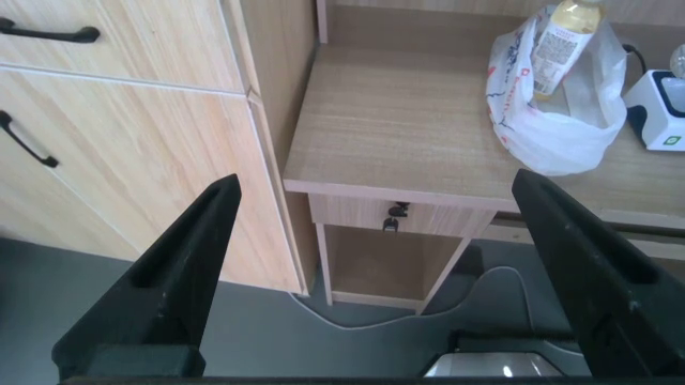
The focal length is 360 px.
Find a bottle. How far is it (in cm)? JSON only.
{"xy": [567, 35], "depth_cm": 50.8}
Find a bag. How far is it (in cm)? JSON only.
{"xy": [560, 142], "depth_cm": 46.0}
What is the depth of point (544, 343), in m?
1.067
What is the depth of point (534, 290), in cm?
115.5
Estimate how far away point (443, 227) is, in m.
0.597
